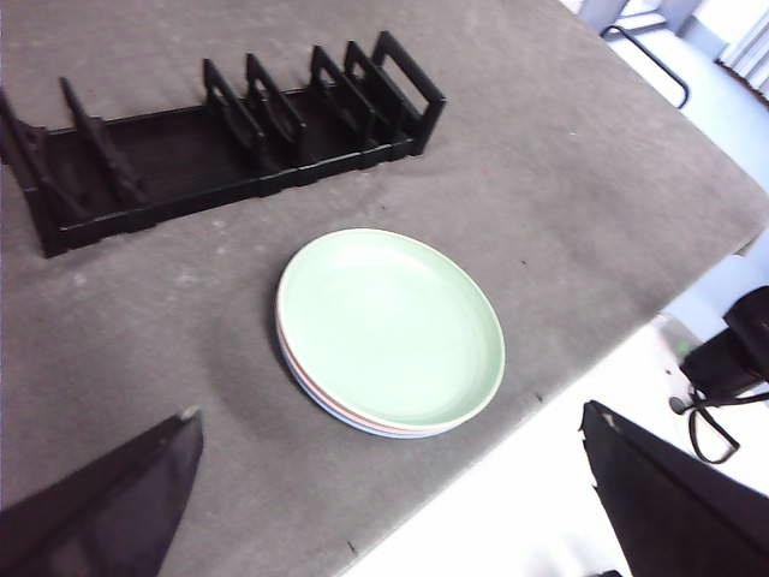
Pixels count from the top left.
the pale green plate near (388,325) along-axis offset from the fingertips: 13.5 inches
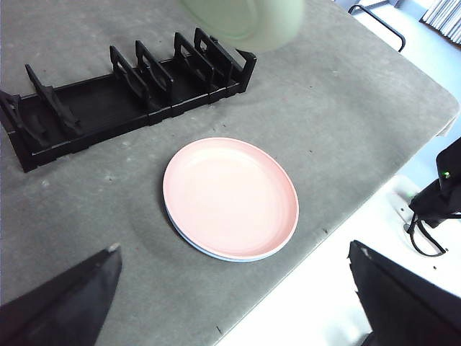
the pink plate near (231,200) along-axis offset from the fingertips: 13.2 inches
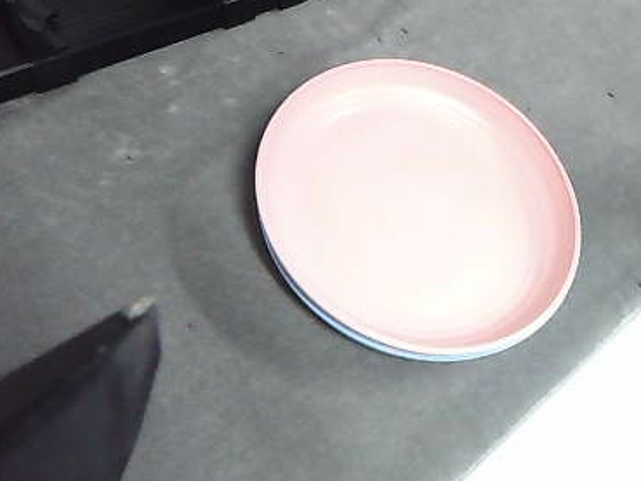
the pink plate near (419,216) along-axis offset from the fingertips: 13.0 inches
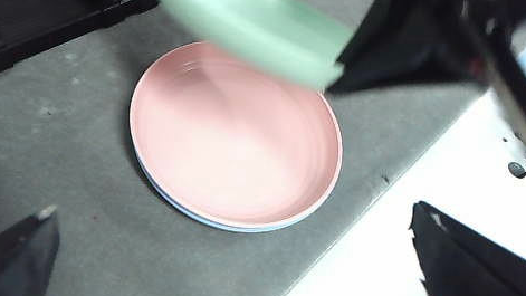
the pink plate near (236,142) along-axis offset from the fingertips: 13.0 inches
